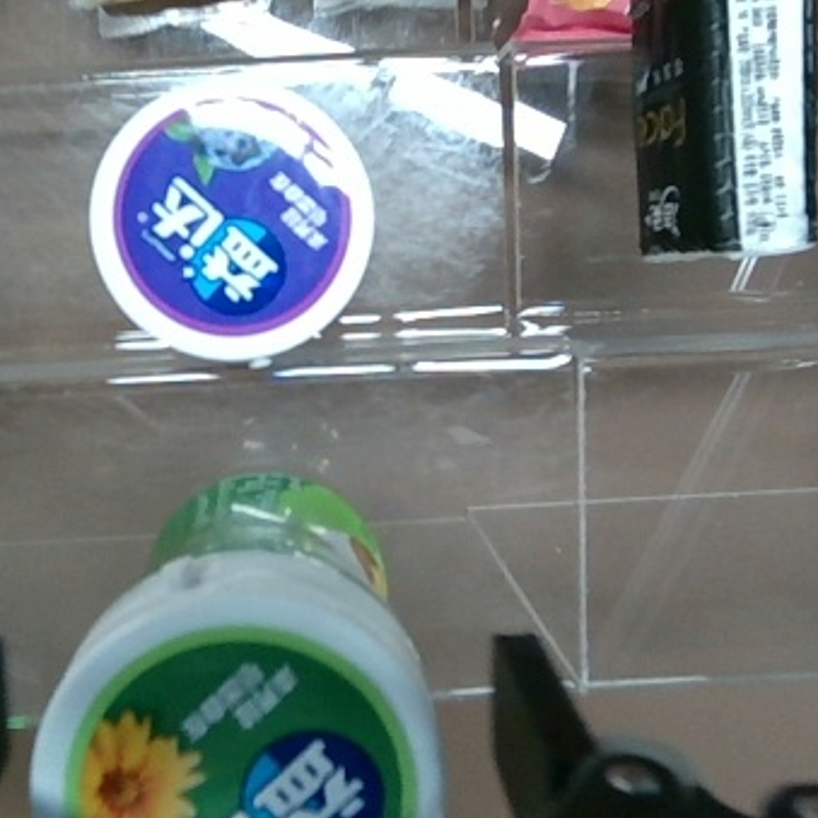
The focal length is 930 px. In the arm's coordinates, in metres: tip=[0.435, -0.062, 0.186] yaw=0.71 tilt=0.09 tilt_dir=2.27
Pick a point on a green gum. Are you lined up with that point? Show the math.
Green gum: at (240, 758)
Spot straight below the gripper: (256, 653)
Gap right in the picture ≈ 0.000 m
Gap up in the picture ≈ 0.000 m
Picture right, in the arm's axes = (cos(yaw), sin(yaw)) = (cos(0.71), sin(0.71)) = (0.758, 0.652)
Picture up, in the arm's axes = (-sin(yaw), cos(yaw)) = (-0.652, 0.758)
Move = gap right × picture right + gap up × picture up = 0.000 × (0.758, 0.652) + 0.000 × (-0.652, 0.758) = (0.000, 0.000) m
Goal = tip + move = (0.435, -0.062) + (0.000, 0.000) = (0.435, -0.062) m
Length of the move = √(0.000² + 0.000²) = 0.000 m
Lined up (within 0.02 m)? 0.000 < 0.02, so yes
